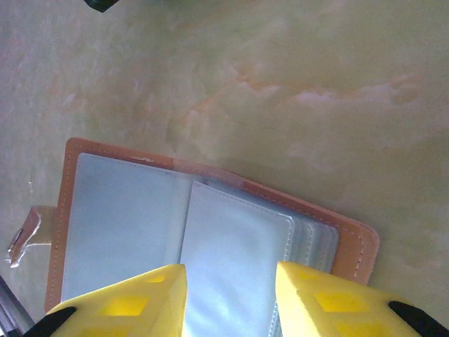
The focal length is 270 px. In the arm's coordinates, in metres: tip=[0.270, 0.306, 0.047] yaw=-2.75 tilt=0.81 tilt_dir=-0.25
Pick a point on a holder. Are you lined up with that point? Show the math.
Holder: at (120, 218)
Spot straight below the gripper: (256, 264)
Error right in the image ≈ -0.077 m
Error up in the image ≈ 0.012 m
Image right, in the arm's axes = (cos(yaw), sin(yaw)) = (cos(-2.75), sin(-2.75)) = (-0.924, -0.382)
Image up, in the arm's axes = (-sin(yaw), cos(yaw)) = (0.382, -0.924)
Move = error right × image right + error up × image up = -0.077 × (-0.924, -0.382) + 0.012 × (0.382, -0.924) = (0.076, 0.018) m
New position = tip + move = (0.270, 0.306) + (0.076, 0.018) = (0.346, 0.324) m
Length of the move = √(0.076² + 0.018²) = 0.078 m
Lined up (within 0.02 m)? 0.078 ≥ 0.02, so no
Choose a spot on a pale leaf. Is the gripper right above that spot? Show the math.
Pale leaf: at (238, 239)
Spot straight below the gripper: (256, 264)
Error right in the image ≈ -0.008 m
Error up in the image ≈ 0.009 m
Image right, in the arm's axes = (cos(yaw), sin(yaw)) = (cos(-2.75), sin(-2.75)) = (-0.924, -0.382)
Image up, in the arm's axes = (-sin(yaw), cos(yaw)) = (0.382, -0.924)
Move = error right × image right + error up × image up = -0.008 × (-0.924, -0.382) + 0.009 × (0.382, -0.924) = (0.011, -0.005) m
New position = tip + move = (0.270, 0.306) + (0.011, -0.005) = (0.281, 0.301) m
Length of the move = √(0.011² + (-0.005)²) = 0.012 m
Lined up (within 0.02 m)? 0.012 < 0.02, so yes
